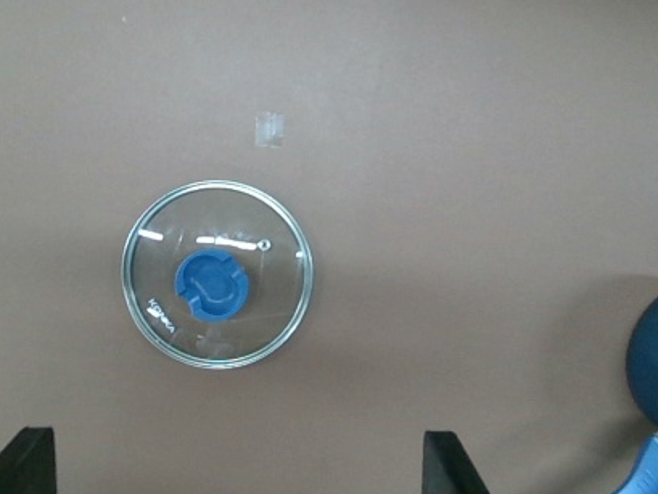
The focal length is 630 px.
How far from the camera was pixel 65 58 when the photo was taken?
1.724 feet

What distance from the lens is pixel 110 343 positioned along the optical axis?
566 millimetres

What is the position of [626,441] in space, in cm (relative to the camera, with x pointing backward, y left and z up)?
(-61.8, -27.8, -18.2)

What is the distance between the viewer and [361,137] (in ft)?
1.828

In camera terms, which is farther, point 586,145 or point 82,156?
point 586,145

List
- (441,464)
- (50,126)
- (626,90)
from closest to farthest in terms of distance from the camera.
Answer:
(441,464)
(50,126)
(626,90)

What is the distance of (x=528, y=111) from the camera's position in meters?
0.566

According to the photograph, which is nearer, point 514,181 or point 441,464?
point 441,464

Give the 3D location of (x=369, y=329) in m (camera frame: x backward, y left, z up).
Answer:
(-0.583, -0.036, -0.074)

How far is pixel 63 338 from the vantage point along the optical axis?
0.562 metres

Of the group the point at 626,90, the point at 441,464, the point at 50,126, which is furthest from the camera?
the point at 626,90

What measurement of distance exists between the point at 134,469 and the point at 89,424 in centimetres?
6.0

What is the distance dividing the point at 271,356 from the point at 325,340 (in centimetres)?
5.2

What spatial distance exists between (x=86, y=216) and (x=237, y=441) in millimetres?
251

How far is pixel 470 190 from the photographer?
572 millimetres

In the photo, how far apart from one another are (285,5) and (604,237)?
356 mm

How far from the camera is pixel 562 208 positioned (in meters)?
0.581

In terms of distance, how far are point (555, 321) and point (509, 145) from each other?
16.8cm

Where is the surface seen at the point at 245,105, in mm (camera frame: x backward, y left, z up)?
(-545, 75, 126)

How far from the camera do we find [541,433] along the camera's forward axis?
2.002 ft

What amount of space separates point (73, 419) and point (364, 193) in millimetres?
341

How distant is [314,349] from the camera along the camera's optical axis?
58.2 cm

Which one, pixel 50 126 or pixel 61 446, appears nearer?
pixel 50 126
